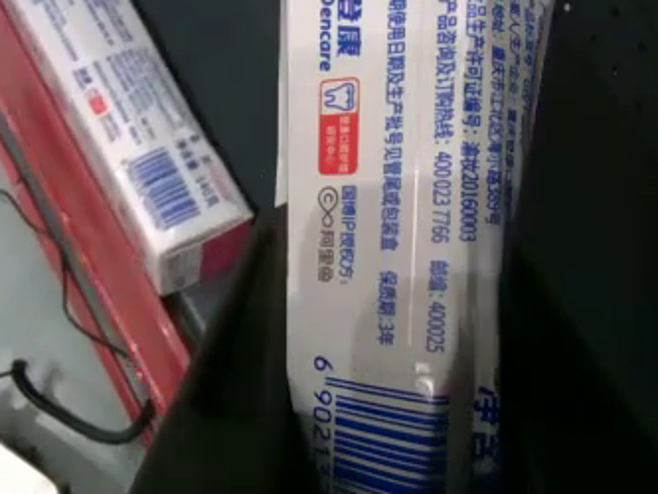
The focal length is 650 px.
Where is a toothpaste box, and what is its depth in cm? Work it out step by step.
Position in the image: (159, 168)
Edge pixels: (60, 98), (154, 48)
Size in the image = sqrt((154 - 60)**2 + (98 - 48)**2) = 106 px
True size ~ 4.4 cm
Distance = focal length * true size / size in the image = 650 * 4.4 / 106 = 27.0 cm
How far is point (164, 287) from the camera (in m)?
0.292
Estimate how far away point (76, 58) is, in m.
0.267
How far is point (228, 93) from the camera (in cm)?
35.1
